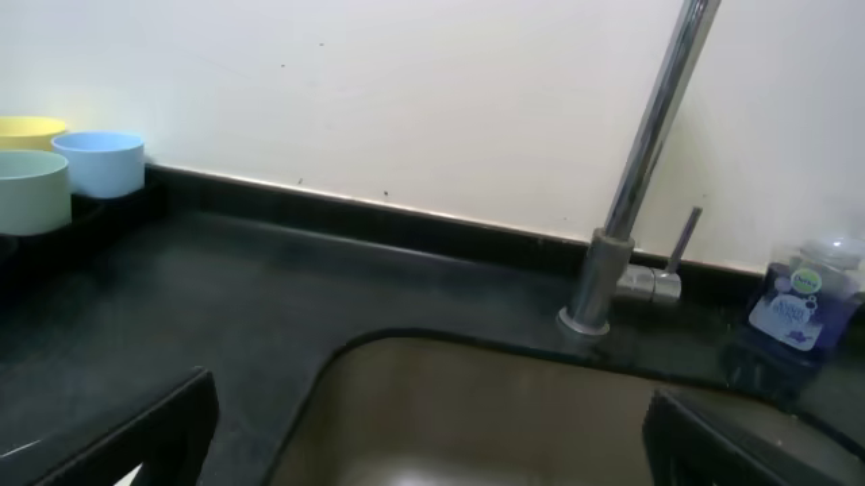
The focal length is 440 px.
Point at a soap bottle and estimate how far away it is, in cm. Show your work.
Pixel: (806, 299)
Edge pixels: (786, 349), (833, 238)
Apparent size = sqrt((833 - 786)^2 + (349 - 238)^2) = 121 px
True size ≈ 10.8 cm
Depth = focal length * true size / apparent size = 440 * 10.8 / 121 = 39.3 cm
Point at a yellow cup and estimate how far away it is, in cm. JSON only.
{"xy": [29, 132], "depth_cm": 45.8}
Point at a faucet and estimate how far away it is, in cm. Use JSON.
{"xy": [608, 278], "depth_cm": 38.5}
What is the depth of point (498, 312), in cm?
41.5
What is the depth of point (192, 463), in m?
0.09
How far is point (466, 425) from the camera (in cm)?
37.4
